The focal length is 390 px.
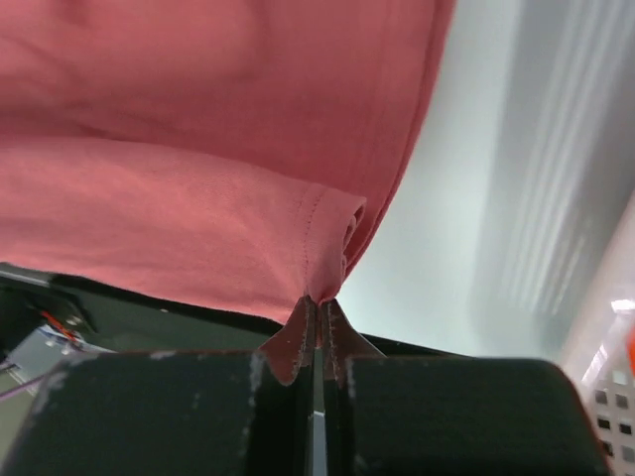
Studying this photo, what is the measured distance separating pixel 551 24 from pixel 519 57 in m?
0.017

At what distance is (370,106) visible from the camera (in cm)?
20.2

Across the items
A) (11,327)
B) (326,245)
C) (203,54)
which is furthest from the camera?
(11,327)

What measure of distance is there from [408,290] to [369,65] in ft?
0.587

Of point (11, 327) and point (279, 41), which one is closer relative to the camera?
point (279, 41)

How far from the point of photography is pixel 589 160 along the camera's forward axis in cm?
19.6

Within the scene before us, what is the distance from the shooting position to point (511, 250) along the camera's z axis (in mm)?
251

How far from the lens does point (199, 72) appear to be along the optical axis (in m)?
0.217

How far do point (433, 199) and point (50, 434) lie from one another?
0.235 m

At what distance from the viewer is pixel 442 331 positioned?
12.90 inches

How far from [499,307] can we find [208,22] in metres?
0.274

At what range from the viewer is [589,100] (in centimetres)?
17.9

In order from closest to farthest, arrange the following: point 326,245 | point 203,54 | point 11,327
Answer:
point 326,245, point 203,54, point 11,327

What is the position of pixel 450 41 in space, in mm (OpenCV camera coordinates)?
(63, -97, 181)

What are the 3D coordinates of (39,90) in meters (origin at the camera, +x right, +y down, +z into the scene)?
(-0.193, -0.103, 0.256)

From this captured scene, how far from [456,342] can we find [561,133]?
0.200m

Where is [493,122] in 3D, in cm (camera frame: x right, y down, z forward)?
(9.2, -6.3, 20.0)

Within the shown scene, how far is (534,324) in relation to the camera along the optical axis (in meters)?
0.288

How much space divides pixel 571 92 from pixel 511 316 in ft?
0.569

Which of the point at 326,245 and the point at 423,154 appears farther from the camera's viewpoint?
the point at 423,154

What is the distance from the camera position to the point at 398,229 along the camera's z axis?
0.886 ft

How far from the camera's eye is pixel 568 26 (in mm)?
163
